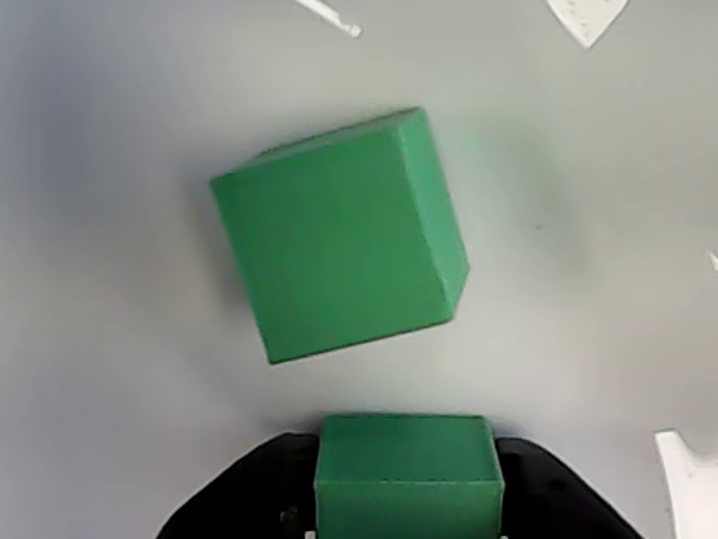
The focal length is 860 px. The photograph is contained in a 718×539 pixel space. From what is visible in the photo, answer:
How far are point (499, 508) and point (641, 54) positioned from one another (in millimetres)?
56

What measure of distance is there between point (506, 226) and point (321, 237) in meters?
0.024

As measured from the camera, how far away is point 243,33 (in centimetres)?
10.0

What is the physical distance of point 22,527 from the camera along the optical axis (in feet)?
0.384

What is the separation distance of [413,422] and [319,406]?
0.48 inches

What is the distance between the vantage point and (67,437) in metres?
0.113

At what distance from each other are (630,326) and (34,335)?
79mm

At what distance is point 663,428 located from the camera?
0.332 ft

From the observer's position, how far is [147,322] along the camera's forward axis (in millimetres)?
108

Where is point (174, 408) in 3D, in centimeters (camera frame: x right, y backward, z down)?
(-2.5, -10.9, 1.8)

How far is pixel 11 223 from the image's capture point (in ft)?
0.355

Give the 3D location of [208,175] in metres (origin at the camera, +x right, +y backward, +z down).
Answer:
(-0.019, -0.103, -0.012)

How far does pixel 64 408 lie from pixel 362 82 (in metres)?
0.060

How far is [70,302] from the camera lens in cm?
10.9

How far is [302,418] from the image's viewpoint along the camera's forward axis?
0.107 metres

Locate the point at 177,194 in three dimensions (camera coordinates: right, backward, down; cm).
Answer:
(-2.3, -10.4, -0.9)

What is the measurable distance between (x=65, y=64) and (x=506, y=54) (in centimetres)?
5.7

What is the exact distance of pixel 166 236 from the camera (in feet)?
0.346
